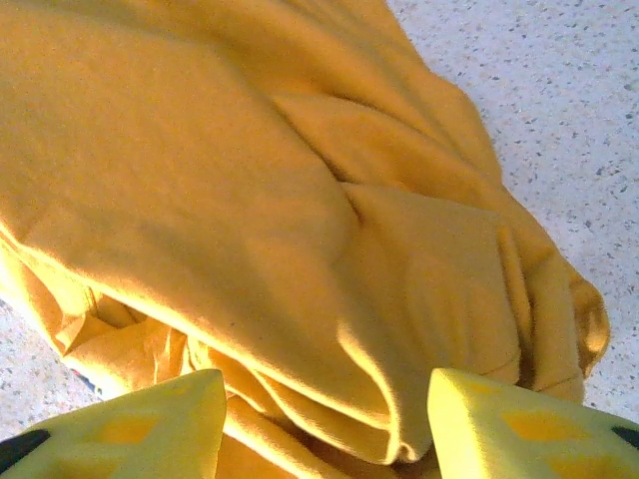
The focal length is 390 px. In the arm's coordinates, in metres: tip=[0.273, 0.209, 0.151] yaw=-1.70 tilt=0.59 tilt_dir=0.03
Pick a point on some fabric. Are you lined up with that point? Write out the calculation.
Fabric: pixel (247, 189)
Where the gripper would land: (342, 353)
Error right in the image ≈ -0.046 m
Error up in the image ≈ 0.072 m
Image right, in the arm's axes = (cos(yaw), sin(yaw)) = (cos(-1.70), sin(-1.70)) = (-0.129, -0.992)
Image up, in the arm's axes = (-sin(yaw), cos(yaw)) = (0.992, -0.129)
Move = error right × image right + error up × image up = -0.046 × (-0.129, -0.992) + 0.072 × (0.992, -0.129) = (0.077, 0.036) m
New position = tip + move = (0.273, 0.209) + (0.077, 0.036) = (0.350, 0.245) m
Distance to move = √(0.077² + 0.036²) = 0.085 m
Lined up (within 0.02 m)? 0.085 ≥ 0.02, so no
